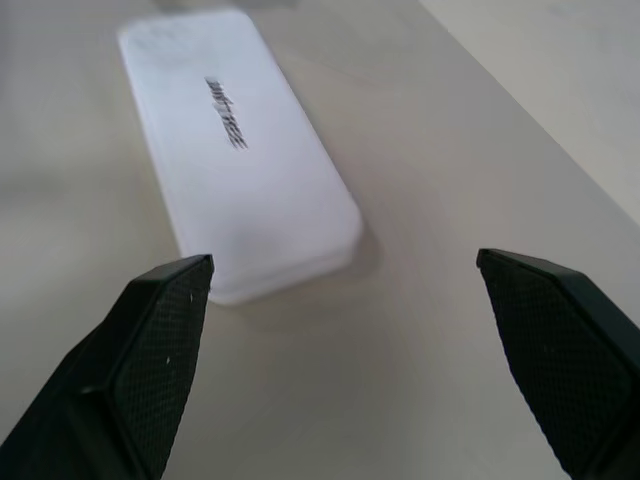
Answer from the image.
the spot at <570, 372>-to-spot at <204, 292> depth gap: 2.7 centimeters
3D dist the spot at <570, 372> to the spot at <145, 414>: 7.2 centimeters
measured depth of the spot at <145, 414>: 6.3 centimeters
